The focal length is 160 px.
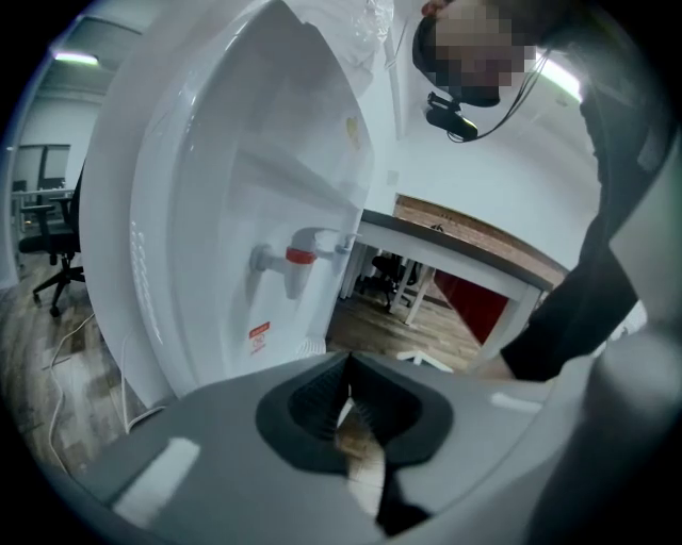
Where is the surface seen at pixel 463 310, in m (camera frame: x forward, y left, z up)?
(0.639, -0.552, -0.178)

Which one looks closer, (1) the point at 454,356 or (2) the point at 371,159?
(2) the point at 371,159

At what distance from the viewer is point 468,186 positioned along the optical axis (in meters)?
1.591

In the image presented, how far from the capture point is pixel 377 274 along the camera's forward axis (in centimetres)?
227.7

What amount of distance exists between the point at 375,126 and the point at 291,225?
124.0 cm

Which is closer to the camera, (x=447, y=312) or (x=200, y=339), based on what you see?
(x=200, y=339)

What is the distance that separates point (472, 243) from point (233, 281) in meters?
2.515

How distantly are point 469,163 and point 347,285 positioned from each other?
7.145 ft

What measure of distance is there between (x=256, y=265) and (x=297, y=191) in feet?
0.301

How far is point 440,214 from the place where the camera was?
186.8 cm

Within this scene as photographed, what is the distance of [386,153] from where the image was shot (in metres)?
1.372

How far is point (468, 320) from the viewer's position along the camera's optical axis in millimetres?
568

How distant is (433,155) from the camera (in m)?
1.625

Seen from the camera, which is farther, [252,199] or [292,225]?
[292,225]

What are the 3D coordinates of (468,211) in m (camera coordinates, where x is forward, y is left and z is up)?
(1.674, -1.574, 0.773)

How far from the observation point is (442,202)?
1754mm

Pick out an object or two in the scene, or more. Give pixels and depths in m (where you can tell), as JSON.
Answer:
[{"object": "table", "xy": [468, 241]}, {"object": "white water dispenser", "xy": [214, 213]}, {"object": "red tap", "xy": [301, 257], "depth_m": 0.130}]

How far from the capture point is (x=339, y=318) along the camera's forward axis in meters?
1.229
